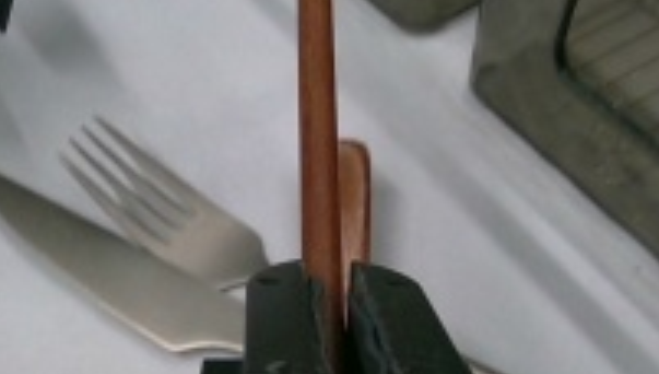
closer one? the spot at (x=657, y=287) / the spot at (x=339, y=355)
the spot at (x=339, y=355)

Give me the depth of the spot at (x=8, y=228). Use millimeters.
~211mm

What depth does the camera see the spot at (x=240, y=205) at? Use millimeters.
~211mm

